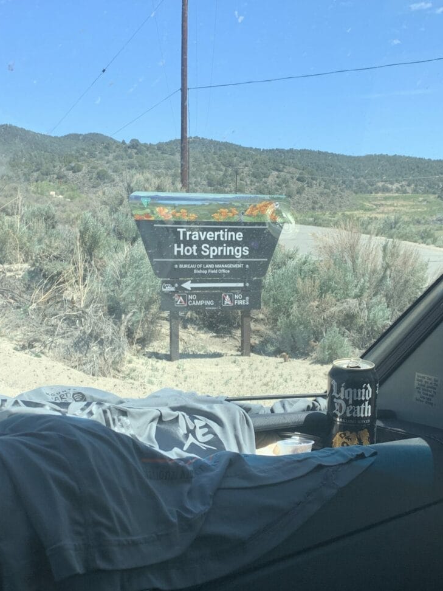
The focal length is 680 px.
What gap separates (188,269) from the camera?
8.03m

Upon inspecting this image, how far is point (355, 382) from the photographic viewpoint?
2327 mm

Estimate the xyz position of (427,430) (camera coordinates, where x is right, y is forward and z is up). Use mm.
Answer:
(796, 2633, -523)

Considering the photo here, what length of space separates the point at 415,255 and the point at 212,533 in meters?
5.82

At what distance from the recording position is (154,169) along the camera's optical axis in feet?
46.8

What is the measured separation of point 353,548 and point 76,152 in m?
13.8

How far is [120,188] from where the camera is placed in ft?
44.8

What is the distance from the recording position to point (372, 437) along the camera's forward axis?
237 centimetres

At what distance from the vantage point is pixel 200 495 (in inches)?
66.6

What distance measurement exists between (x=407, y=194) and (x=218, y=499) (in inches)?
135

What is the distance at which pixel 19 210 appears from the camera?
1102 cm

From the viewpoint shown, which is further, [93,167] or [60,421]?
[93,167]

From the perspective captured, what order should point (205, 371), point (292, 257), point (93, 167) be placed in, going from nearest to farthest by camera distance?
point (205, 371), point (292, 257), point (93, 167)

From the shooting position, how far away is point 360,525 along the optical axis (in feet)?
6.07

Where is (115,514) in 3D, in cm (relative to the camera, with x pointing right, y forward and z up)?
(-23, 151, -49)

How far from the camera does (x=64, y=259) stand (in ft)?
30.0

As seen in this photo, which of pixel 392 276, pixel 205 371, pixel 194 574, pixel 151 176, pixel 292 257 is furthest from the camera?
pixel 151 176

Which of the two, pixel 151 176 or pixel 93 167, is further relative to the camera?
pixel 93 167

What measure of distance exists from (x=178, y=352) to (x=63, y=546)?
244 inches

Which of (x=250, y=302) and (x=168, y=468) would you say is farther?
(x=250, y=302)

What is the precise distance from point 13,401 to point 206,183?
9.52 metres

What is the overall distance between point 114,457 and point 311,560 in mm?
591

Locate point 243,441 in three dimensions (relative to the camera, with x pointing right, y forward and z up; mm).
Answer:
(88, 2732, -584)
